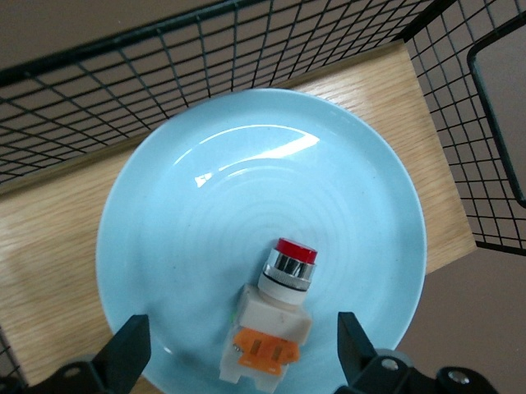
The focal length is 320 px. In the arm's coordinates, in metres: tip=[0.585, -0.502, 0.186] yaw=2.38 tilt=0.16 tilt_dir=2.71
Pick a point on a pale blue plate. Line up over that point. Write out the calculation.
Pale blue plate: at (246, 180)
Where the gripper would land: (245, 320)
Gap right in the picture ≈ 0.004 m
Gap up in the picture ≈ 0.073 m
Picture right, in the arm's axes = (cos(yaw), sin(yaw)) = (cos(2.38), sin(2.38)) = (-0.724, 0.690)
Picture up, in the arm's axes = (-sin(yaw), cos(yaw)) = (-0.690, -0.724)
Move = gap right * picture right + gap up * picture up = 0.004 * (-0.724, 0.690) + 0.073 * (-0.690, -0.724) = (-0.053, -0.050) m
Goal = tip + move = (0.585, -0.502) + (-0.053, -0.050) = (0.532, -0.552) m
Distance to move = sqrt((-0.053)^2 + (-0.050)^2) = 0.073 m
Lined up before moving (within 0.02 m)? 0.073 >= 0.02, so no
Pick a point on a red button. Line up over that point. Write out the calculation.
Red button: at (275, 316)
Where the gripper would land: (245, 320)
Gap right in the picture ≈ 0.014 m
Gap up in the picture ≈ 0.004 m
Picture right, in the arm's axes = (cos(yaw), sin(yaw)) = (cos(2.38), sin(2.38)) = (-0.724, 0.690)
Picture up, in the arm's axes = (-sin(yaw), cos(yaw)) = (-0.690, -0.724)
Move = gap right * picture right + gap up * picture up = 0.014 * (-0.724, 0.690) + 0.004 * (-0.690, -0.724) = (-0.013, 0.007) m
Goal = tip + move = (0.585, -0.502) + (-0.013, 0.007) = (0.572, -0.495) m
Distance to move = sqrt((-0.013)^2 + 0.007^2) = 0.015 m
Lined up before moving (within 0.02 m)? 0.015 < 0.02, so yes
